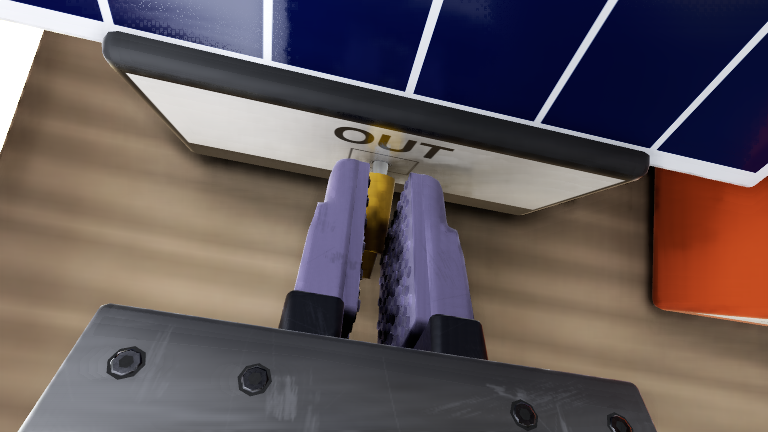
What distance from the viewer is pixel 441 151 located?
12.4cm

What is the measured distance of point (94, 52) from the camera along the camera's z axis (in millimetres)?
176

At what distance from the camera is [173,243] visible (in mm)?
170

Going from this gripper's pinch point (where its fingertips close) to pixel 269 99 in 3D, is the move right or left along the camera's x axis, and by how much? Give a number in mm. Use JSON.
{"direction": "left", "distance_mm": 28}

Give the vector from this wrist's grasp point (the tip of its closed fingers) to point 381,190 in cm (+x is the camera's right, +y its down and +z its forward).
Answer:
(0.2, -0.7, 0.5)

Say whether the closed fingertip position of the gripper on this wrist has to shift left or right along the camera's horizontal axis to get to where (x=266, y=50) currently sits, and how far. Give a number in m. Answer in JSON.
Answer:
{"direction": "left", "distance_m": 0.028}

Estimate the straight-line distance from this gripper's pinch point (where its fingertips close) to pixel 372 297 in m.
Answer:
0.063

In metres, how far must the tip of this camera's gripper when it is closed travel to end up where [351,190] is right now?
0.027

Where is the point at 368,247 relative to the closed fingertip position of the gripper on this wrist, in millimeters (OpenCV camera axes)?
(-3, 12, 1)

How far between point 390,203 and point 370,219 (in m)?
0.010

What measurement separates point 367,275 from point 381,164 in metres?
0.040

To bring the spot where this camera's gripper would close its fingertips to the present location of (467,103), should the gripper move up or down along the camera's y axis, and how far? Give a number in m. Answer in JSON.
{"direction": "up", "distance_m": 0.030}

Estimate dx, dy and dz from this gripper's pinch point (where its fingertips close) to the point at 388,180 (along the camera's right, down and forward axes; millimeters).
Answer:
(4, -11, 7)

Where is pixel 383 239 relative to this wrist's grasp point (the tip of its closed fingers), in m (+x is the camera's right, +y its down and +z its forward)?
(0.002, 0.010, 0.004)

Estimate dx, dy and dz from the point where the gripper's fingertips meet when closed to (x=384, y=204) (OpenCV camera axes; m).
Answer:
(0.003, -0.002, 0.005)

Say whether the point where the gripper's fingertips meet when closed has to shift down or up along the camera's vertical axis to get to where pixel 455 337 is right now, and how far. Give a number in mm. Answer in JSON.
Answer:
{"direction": "down", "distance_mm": 26}

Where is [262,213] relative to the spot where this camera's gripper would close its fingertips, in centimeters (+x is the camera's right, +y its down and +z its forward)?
(-5.2, 0.0, 4.7)

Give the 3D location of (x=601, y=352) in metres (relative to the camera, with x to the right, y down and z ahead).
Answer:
(0.108, 0.068, 0.196)

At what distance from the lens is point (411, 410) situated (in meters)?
0.061
